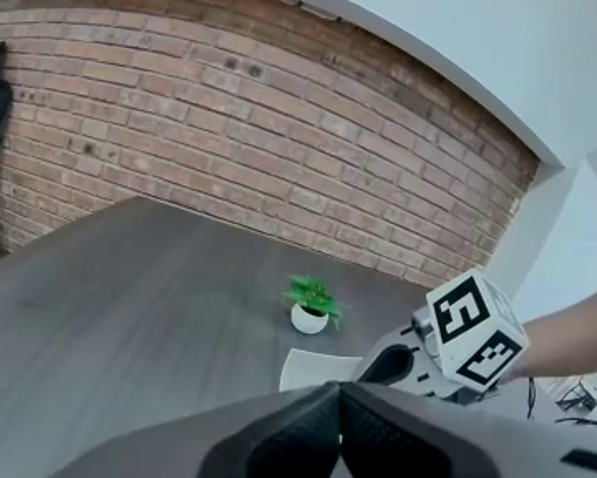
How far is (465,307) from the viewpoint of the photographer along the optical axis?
0.18 meters

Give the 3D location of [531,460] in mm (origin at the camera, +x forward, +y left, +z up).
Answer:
(31, -55, -54)

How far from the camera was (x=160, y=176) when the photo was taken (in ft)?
2.41

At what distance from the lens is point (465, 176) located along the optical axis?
745mm

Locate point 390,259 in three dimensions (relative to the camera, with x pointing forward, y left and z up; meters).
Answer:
(0.838, -0.323, -0.071)

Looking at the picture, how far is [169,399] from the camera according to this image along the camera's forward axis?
222mm

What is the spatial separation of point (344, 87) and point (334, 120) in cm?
10.2

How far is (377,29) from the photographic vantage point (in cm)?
53.9

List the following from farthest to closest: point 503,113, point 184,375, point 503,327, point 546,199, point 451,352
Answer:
point 546,199, point 503,113, point 184,375, point 451,352, point 503,327

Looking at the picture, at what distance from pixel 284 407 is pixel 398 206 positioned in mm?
794

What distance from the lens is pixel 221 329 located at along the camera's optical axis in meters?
0.35

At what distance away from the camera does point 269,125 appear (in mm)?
698

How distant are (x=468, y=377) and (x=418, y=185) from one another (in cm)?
71.3

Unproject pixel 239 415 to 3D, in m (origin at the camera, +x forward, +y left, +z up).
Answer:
(0.072, 0.021, -0.058)

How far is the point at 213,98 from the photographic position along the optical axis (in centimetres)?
67.1

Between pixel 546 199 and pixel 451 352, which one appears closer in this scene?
pixel 451 352

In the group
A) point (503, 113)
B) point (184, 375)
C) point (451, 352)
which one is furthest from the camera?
point (503, 113)

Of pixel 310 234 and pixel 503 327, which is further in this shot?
pixel 310 234

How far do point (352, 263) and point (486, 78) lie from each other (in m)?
0.71

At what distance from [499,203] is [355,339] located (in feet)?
2.68

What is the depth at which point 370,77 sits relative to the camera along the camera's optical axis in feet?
2.14

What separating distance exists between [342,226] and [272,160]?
0.976 ft

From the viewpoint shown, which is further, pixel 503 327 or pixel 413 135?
pixel 413 135
